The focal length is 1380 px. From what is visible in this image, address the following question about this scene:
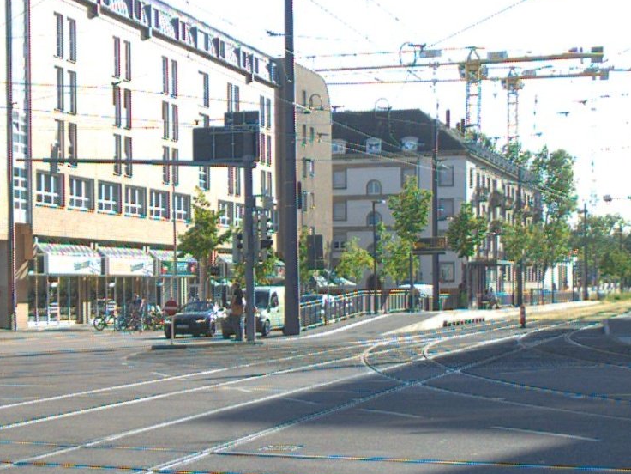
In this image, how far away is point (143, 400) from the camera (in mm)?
17618

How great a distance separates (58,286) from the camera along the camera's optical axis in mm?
76078

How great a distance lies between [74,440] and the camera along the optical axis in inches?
513

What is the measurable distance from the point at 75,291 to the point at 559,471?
6914 cm

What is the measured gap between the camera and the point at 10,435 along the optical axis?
13.3 m

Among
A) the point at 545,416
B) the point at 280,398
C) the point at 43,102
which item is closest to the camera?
the point at 545,416

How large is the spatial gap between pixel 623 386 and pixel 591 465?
8.95 metres

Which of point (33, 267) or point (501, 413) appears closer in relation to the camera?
point (501, 413)

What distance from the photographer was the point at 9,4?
227ft

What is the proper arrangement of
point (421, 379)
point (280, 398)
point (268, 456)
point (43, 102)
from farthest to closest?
point (43, 102) → point (421, 379) → point (280, 398) → point (268, 456)

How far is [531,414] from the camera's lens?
15867 mm

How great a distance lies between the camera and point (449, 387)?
19.9 metres

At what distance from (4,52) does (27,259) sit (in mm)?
10541

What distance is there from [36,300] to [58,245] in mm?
3167

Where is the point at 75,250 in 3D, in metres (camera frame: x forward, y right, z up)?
(75.26, -13.13, -0.68)

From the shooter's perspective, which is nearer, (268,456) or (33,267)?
(268,456)

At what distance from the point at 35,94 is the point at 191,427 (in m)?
59.6

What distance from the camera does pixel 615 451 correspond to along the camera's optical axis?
12644 millimetres

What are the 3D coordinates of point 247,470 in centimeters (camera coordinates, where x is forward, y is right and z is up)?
(1110, -55, -178)

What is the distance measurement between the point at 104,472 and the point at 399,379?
37.8ft

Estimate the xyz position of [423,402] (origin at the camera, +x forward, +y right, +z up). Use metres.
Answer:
(17.54, 1.34, -1.97)

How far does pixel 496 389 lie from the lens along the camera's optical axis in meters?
19.9

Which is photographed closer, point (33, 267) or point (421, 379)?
point (421, 379)
